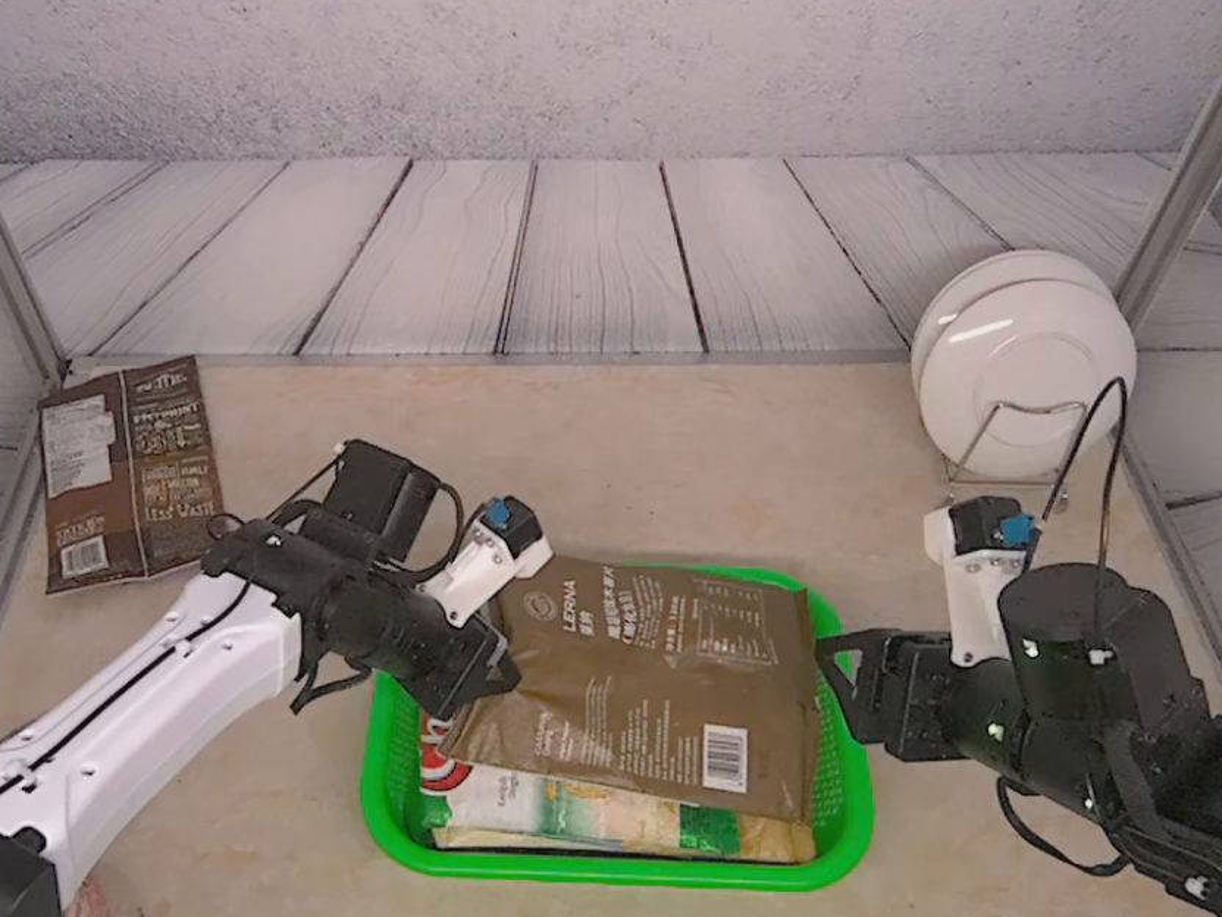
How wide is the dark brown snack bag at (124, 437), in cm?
16.8
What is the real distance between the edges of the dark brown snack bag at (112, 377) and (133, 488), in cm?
15.6
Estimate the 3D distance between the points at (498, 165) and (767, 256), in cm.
30.1
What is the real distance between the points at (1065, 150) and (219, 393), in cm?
89.6
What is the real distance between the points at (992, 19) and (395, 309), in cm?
64.2
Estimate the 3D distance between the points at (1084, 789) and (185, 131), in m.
0.915
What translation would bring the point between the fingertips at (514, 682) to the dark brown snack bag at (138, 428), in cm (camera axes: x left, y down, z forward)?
39.2, -19.0, 34.0
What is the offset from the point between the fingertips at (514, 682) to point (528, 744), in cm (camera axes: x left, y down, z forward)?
-1.0, 4.4, -0.4
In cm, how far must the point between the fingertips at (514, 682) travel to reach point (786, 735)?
20.6
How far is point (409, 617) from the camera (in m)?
0.706
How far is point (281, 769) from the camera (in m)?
0.932
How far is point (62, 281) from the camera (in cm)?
118.8
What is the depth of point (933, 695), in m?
0.605
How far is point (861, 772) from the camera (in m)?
0.831
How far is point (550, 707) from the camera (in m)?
0.811
